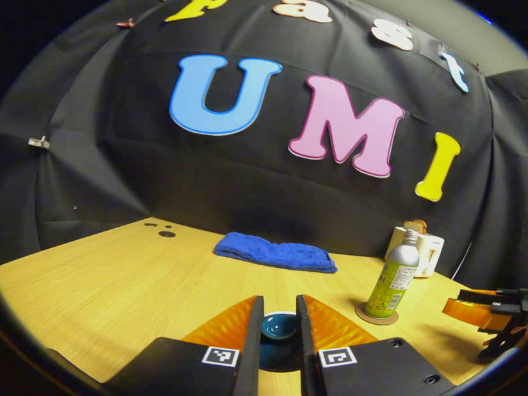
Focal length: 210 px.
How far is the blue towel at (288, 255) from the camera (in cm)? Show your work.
Physical span ≈ 33.6 cm
Edge pixels: (217, 243), (335, 263)
Span in pixels = √((335 − 217)² + (263 − 243)²) = 120 px
Depth = focal length × physical span / span in pixels = 210 × 33.6 / 120 = 58.8 cm
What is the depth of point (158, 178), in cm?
61.7
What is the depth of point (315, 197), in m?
0.68
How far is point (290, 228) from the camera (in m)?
0.70
